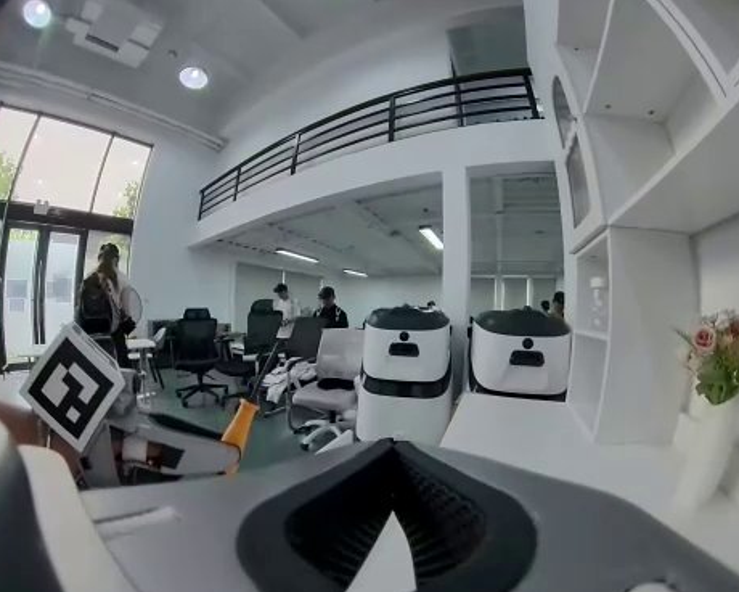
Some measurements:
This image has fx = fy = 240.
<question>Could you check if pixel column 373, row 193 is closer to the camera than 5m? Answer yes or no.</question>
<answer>yes</answer>
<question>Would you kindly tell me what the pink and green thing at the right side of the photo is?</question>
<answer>It is a bunch of flowers with green leaves in a white vase.</answer>
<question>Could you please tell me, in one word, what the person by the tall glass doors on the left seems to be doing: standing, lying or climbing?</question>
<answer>Standing</answer>
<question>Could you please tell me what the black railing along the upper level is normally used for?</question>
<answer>It is normally used to keep people from falling off the upper level.</answer>
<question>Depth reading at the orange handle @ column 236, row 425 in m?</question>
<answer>0.21m, roughly.</answer>
